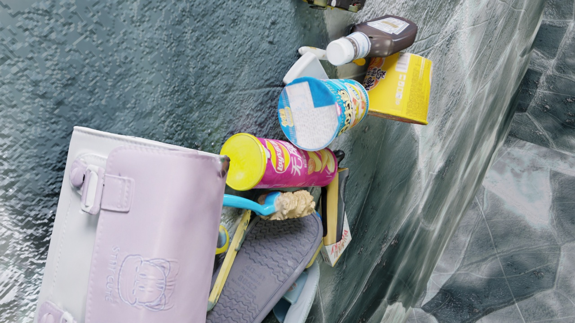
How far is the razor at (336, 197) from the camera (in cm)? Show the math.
Opposite edges: (338, 149), (327, 245)
True size across the view ~ 16.9 cm
Apparent size = sqrt((338 - 327)**2 + (245 - 149)**2) = 97 px
Focal length ~ 410 px
Depth = focal length * true size / apparent size = 410 * 16.9 / 97 = 71.4 cm
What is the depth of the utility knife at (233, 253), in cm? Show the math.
Opposite edges: (256, 202), (207, 312)
True size across the view ~ 17.0 cm
Apparent size = sqrt((256 - 207)**2 + (312 - 202)**2) = 120 px
Depth = focal length * true size / apparent size = 410 * 17.0 / 120 = 58.1 cm
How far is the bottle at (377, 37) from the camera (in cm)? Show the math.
Opposite edges: (326, 55), (417, 26)
True size across the view ~ 15.1 cm
Apparent size = sqrt((417 - 326)**2 + (55 - 26)**2) = 96 px
Depth = focal length * true size / apparent size = 410 * 15.1 / 96 = 64.5 cm
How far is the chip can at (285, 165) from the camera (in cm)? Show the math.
Opposite edges: (229, 163), (337, 158)
True size across the view ~ 15.5 cm
Apparent size = sqrt((337 - 229)**2 + (163 - 158)**2) = 108 px
Depth = focal length * true size / apparent size = 410 * 15.5 / 108 = 58.8 cm
